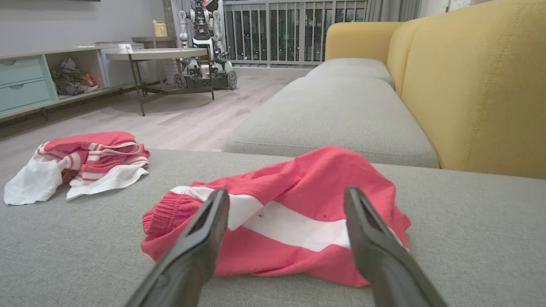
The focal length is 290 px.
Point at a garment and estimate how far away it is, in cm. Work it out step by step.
Location: (284, 238)
Opposite edges: (272, 275), (281, 162)
Apparent span = √((281 - 272)² + (275 - 162)²) = 113 px
Actual span ≈ 11.5 cm
Depth = focal length · actual span / apparent span = 290 · 11.5 / 113 = 29.5 cm
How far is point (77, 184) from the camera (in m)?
0.422
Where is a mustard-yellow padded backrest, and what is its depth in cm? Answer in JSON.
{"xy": [525, 89], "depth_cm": 50.6}
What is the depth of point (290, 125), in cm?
77.2
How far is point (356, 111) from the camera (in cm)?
86.1
